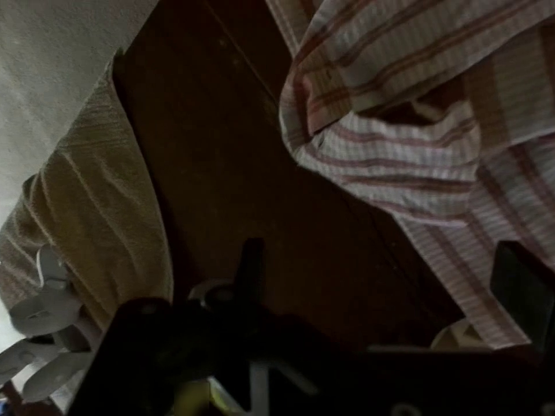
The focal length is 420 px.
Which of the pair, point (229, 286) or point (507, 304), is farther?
point (507, 304)

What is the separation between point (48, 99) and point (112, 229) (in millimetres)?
1528

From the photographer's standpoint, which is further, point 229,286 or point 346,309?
point 346,309

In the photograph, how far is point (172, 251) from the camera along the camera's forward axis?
555 mm

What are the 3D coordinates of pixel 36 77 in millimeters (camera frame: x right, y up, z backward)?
(-994, 541, -1803)

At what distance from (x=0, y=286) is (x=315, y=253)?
2.252 feet

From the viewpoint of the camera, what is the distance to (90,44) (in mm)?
1577

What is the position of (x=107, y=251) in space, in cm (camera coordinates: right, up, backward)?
(-23.2, -5.9, -59.2)

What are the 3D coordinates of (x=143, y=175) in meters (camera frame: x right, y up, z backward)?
(-0.160, 0.039, -0.516)

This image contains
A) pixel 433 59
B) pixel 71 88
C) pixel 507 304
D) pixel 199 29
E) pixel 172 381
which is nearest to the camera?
pixel 172 381

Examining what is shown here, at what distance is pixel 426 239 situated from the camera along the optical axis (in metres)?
0.336

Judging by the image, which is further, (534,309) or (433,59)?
(433,59)

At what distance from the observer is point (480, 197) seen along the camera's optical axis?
31.0 centimetres

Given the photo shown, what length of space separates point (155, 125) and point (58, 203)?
0.219 meters

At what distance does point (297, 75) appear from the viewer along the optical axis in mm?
311

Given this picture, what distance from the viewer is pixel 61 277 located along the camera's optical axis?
0.649m

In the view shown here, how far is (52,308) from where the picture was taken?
2.149ft

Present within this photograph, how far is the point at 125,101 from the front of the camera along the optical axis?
0.488 metres

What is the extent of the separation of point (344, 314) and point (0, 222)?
8.533ft

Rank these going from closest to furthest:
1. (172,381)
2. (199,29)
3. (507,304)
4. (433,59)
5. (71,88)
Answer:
(172,381) < (507,304) < (433,59) < (199,29) < (71,88)

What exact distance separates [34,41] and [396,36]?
185.7cm

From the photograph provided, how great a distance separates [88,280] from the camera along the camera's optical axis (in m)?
0.618

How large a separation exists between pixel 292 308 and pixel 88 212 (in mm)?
305
